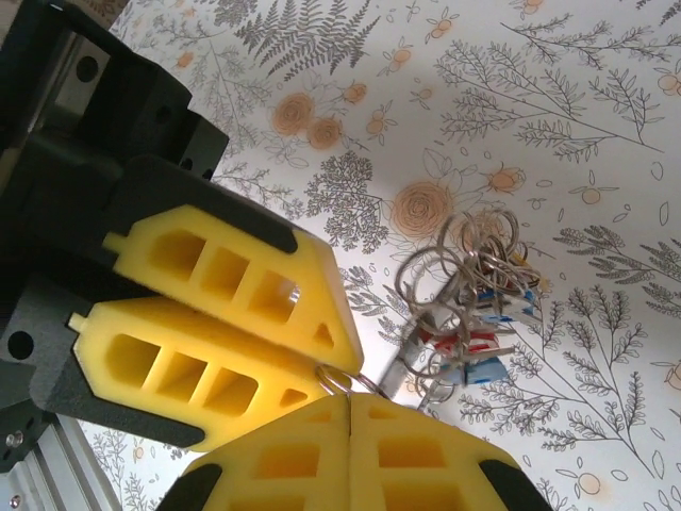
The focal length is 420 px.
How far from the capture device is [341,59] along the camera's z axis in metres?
0.34

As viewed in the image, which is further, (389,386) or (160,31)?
(160,31)

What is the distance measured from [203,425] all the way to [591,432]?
0.19 metres

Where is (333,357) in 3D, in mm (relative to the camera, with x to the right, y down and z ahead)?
(-2, 25, 102)

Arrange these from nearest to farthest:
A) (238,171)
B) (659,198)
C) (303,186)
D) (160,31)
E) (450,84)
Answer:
(659,198), (450,84), (303,186), (238,171), (160,31)

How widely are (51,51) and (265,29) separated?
347 millimetres

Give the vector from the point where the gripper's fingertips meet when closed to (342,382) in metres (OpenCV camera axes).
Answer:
(-0.002, -0.003, 0.014)

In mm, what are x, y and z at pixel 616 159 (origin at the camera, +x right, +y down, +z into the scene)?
(154, -54, 232)

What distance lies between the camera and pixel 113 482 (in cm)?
31.9

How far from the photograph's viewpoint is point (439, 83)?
0.29 m

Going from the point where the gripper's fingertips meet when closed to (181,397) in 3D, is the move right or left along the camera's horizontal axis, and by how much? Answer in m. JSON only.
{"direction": "left", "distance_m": 0.040}

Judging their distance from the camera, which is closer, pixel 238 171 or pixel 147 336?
pixel 147 336

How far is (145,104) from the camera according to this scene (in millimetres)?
113

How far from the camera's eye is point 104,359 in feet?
0.31

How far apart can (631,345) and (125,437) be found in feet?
1.17

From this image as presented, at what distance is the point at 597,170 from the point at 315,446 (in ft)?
0.78

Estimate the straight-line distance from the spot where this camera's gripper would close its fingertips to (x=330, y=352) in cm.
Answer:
1.5

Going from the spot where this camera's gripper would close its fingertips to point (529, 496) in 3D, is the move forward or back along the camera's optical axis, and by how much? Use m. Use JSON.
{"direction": "back", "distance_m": 0.039}

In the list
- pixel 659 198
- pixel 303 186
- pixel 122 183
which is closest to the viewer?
pixel 122 183

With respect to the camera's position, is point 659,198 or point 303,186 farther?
point 303,186

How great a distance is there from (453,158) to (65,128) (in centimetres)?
22.6

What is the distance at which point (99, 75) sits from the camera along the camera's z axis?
0.342 feet

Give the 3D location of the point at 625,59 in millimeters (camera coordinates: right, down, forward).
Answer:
(168, -117, 246)

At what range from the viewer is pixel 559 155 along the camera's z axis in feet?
0.81

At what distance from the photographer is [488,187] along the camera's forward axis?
10.20 inches

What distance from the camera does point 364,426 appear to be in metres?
0.07

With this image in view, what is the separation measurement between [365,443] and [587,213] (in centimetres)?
21.7
